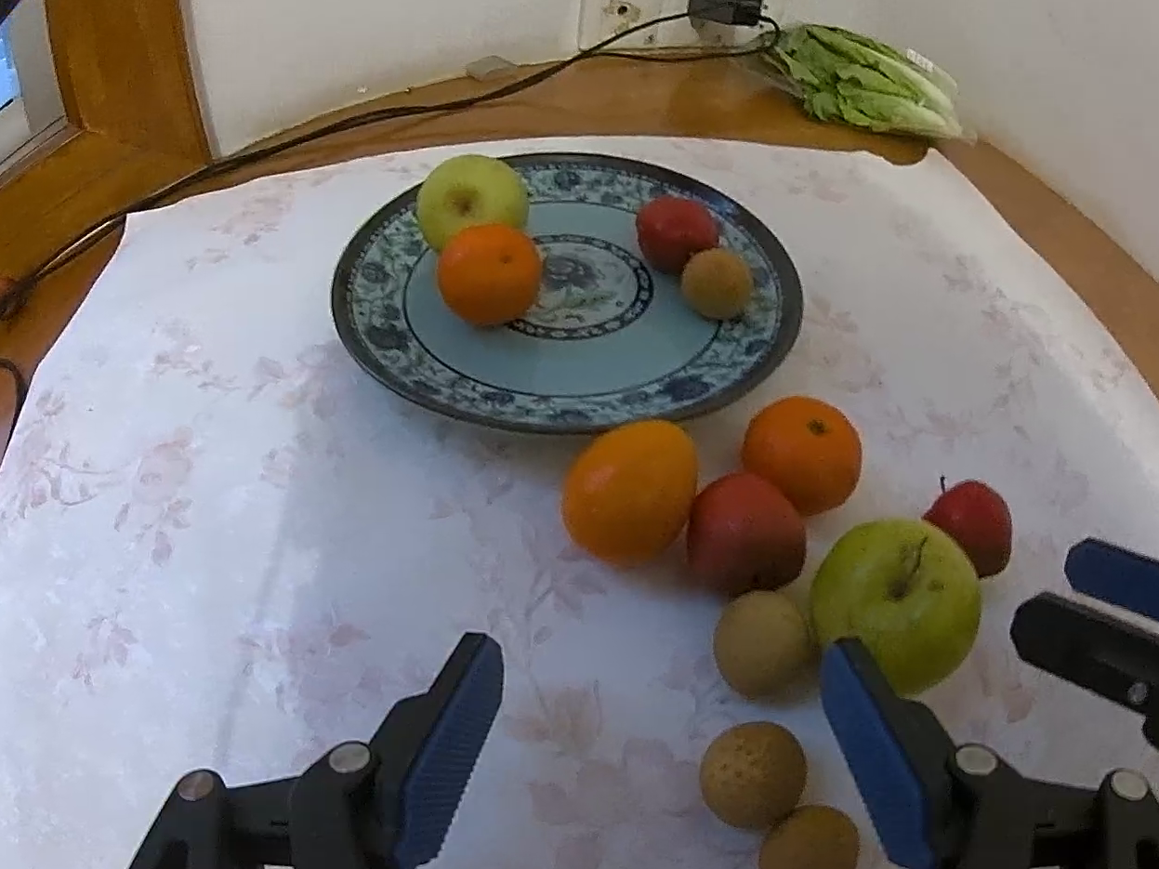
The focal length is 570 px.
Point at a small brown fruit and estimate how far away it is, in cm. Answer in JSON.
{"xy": [717, 284], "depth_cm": 19.0}
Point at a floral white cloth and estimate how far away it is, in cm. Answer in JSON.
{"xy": [218, 559], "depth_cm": 13.1}
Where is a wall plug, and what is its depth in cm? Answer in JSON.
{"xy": [725, 6], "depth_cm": 38.3}
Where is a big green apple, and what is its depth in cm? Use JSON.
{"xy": [897, 605], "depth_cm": 11.5}
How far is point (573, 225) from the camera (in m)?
0.23
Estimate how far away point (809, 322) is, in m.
0.22
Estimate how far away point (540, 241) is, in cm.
21.9
